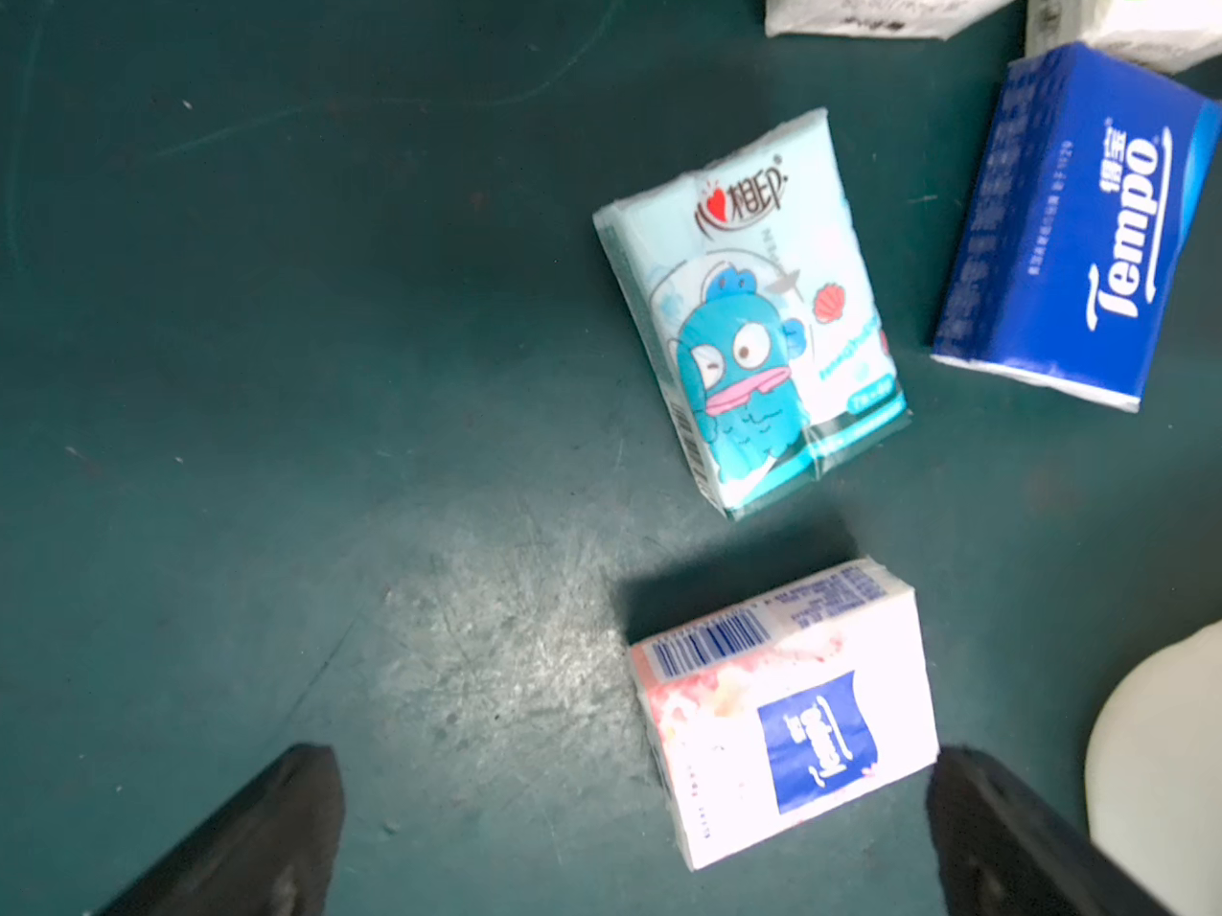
Set the gripper width for the pink packet seen at (780, 714): how wide is it?
Answer: 2.9 in
how far between the pink packet seen at (780, 714) and the dark blue Tempo packet seen at (1080, 225)
Answer: 5.2 in
Looking at this photo, what's the depth of the green mat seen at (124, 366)?
Answer: 5.4 in
